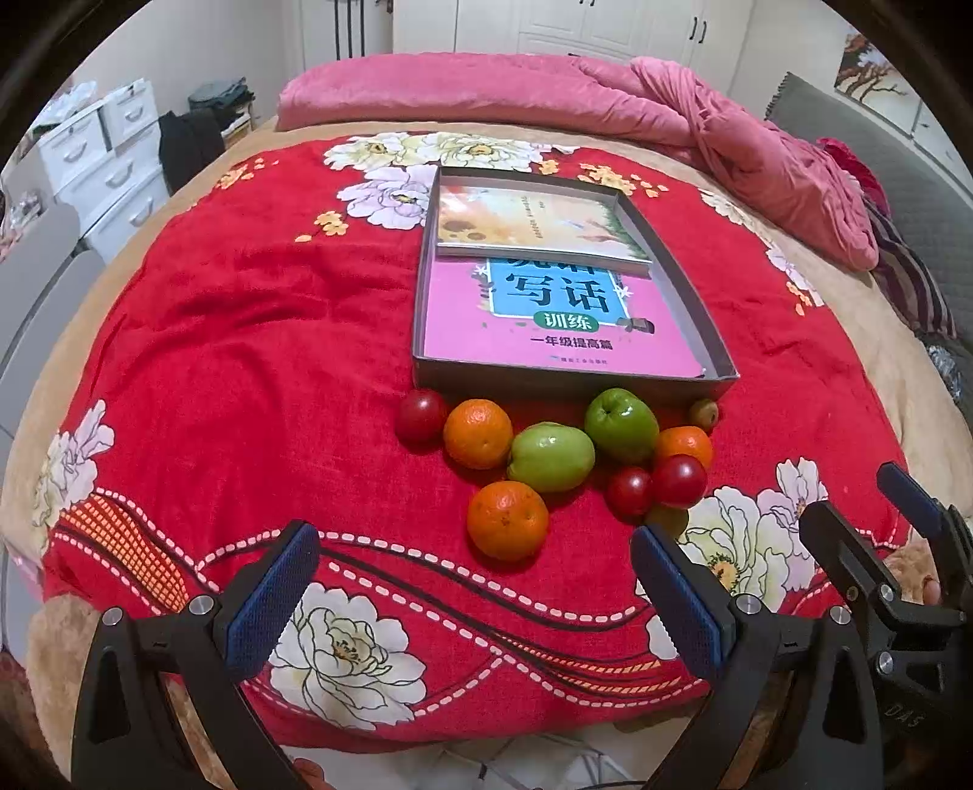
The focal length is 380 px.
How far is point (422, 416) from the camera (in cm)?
20.2
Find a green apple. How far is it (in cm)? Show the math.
Position in the image: (552, 456)
Opposite edges: (511, 447), (590, 469)
Size in pixels = sqrt((590 - 511)**2 + (469 - 447)**2) = 82 px
Real size ~ 4.5 cm
Distance from the camera = focal length * real size / size in pixels = 380 * 4.5 / 82 = 20.9 cm
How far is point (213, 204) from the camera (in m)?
0.336
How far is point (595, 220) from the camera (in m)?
0.356
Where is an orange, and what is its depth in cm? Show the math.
Position in the image: (508, 514)
Opposite edges: (467, 521), (548, 521)
Size in pixels = 548 - 467 = 81 px
Real size ~ 4.0 cm
Distance from the camera = focal length * real size / size in pixels = 380 * 4.0 / 81 = 18.8 cm
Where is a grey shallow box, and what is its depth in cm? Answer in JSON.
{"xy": [474, 380], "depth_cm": 21.4}
